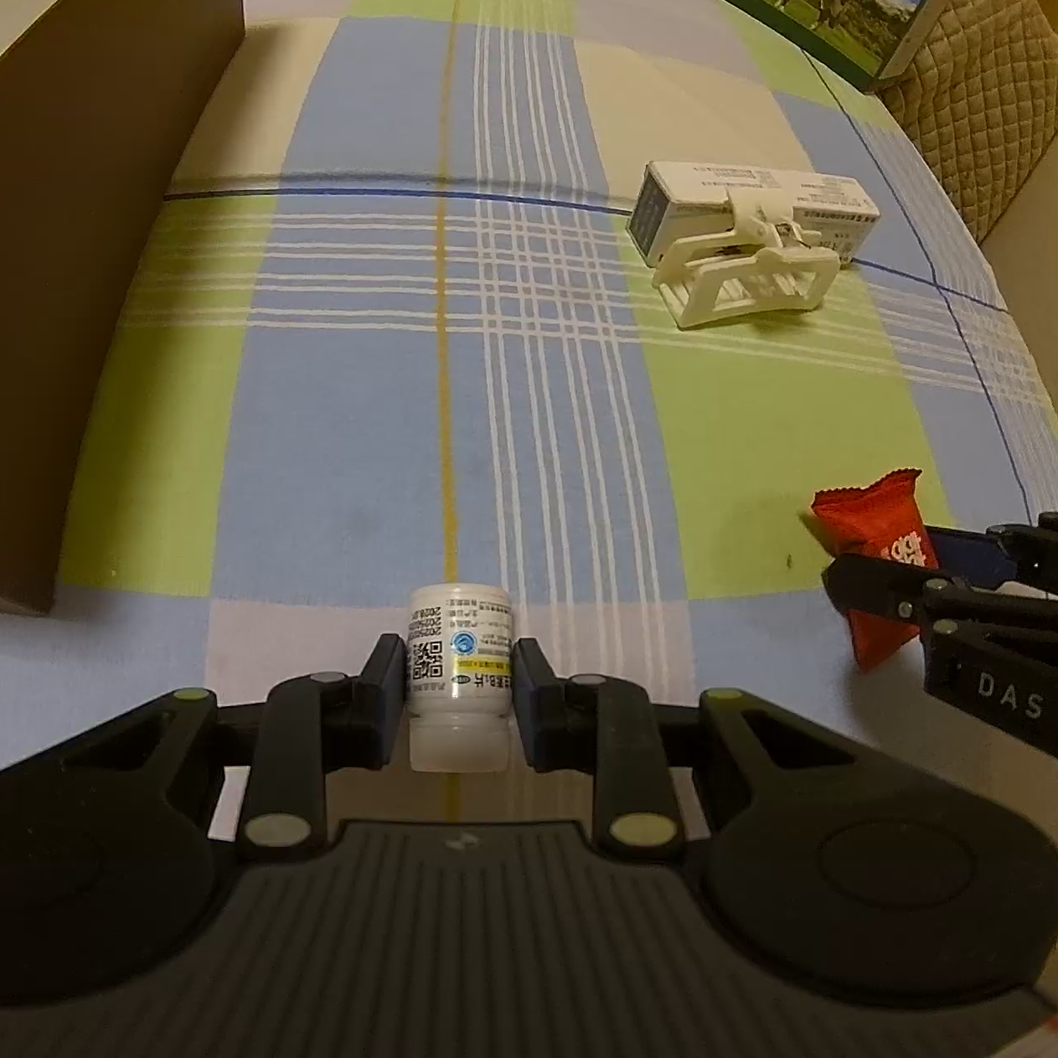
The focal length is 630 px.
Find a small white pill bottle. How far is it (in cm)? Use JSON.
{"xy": [457, 621], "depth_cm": 14.7}
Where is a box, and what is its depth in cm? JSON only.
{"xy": [685, 198], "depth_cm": 21.0}
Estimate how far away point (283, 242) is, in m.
0.224
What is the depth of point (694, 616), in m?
0.186
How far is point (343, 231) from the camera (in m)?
0.229
